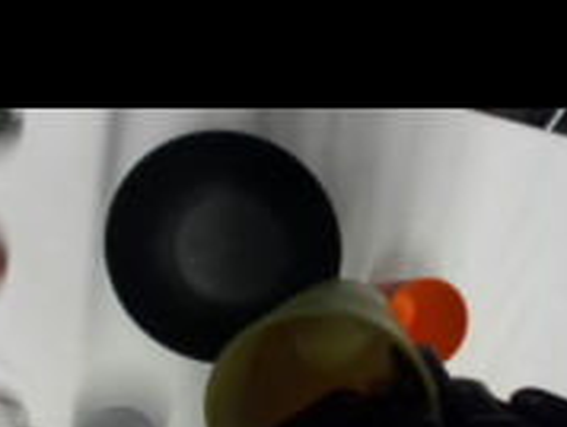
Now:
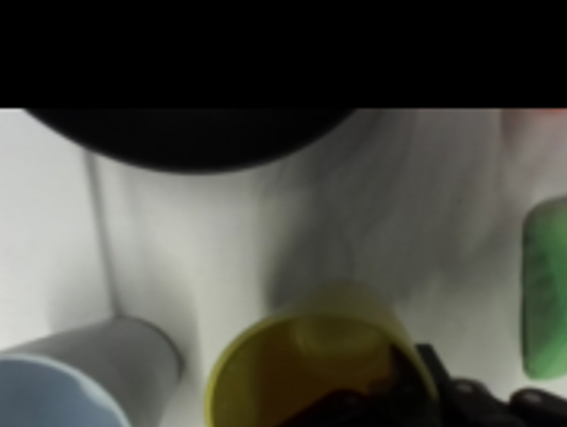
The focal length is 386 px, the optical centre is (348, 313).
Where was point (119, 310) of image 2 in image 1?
[125, 401]
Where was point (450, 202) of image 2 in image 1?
hidden
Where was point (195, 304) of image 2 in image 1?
[175, 403]
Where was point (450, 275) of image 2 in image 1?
hidden
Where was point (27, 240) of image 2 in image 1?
[80, 353]
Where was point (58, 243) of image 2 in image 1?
[100, 358]
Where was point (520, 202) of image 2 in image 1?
hidden
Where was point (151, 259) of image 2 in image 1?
[156, 374]
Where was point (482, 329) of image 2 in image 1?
out of view
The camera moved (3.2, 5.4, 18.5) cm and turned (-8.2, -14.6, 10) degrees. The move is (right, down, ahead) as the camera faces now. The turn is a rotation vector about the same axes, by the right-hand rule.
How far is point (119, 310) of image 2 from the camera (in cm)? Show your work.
In image 1: (125, 401)
Lens distortion: small
Without the rotation = (125, 401) rotated by (8.2, 14.6, -10) degrees = (256, 363)
Parallax in x = 256 - 119 = 137 px
Pixels from centre = 256 - 348 = -92 px
Depth = (focal length * move right - pixels from centre * move ahead) / parallax = (386 * 3.2 - (-92) * 18.5) / 137 = (1235.2 - (-1702)) / 137 = 2937.2 / 137 = 21.4 cm
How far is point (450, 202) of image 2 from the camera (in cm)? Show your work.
In image 1: hidden, so can't triangulate
Estimated depth ≈ 20.7 cm
